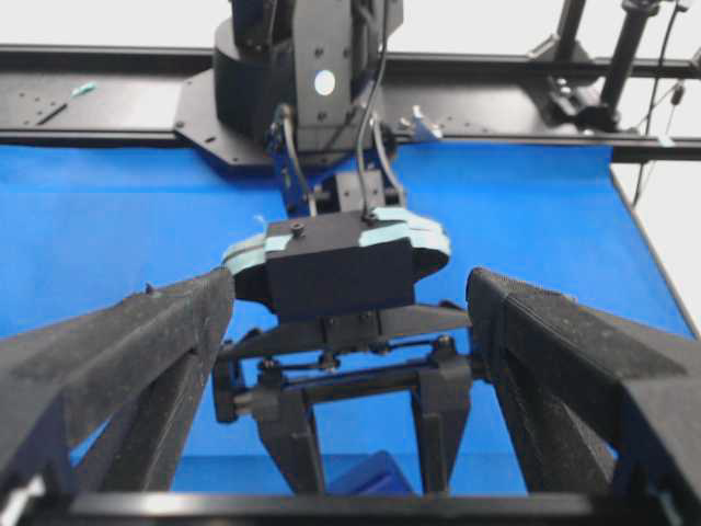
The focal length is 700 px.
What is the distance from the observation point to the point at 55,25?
0.848 meters

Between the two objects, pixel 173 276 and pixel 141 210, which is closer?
pixel 173 276

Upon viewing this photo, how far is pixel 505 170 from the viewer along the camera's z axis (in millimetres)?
649

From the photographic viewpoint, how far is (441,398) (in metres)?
0.303

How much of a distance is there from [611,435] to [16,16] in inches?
37.06

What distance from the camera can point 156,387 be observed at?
0.138 metres

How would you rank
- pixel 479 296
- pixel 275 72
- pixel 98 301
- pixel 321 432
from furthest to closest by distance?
1. pixel 275 72
2. pixel 98 301
3. pixel 321 432
4. pixel 479 296

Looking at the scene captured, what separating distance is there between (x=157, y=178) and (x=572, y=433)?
541mm

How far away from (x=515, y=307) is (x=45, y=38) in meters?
0.809

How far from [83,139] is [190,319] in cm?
55.7

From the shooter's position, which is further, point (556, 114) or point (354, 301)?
point (556, 114)

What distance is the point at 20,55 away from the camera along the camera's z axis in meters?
0.759

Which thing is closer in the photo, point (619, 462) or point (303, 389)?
point (619, 462)

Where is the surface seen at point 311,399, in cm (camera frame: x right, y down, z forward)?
(-1.2, 6.1, 30.4)

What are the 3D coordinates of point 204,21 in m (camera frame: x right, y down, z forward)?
(-0.169, -0.298, 0.876)

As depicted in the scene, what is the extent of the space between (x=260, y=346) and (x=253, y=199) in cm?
32.5

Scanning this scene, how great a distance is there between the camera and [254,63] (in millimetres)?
591

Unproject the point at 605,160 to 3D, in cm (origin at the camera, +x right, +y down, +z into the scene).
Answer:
(25.2, -9.2, 65.8)

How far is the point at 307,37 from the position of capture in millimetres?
318

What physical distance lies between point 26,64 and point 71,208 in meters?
0.271

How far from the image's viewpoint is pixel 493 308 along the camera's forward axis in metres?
0.144

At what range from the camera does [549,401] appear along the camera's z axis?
134 mm

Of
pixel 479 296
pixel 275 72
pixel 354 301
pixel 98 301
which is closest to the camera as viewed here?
pixel 479 296
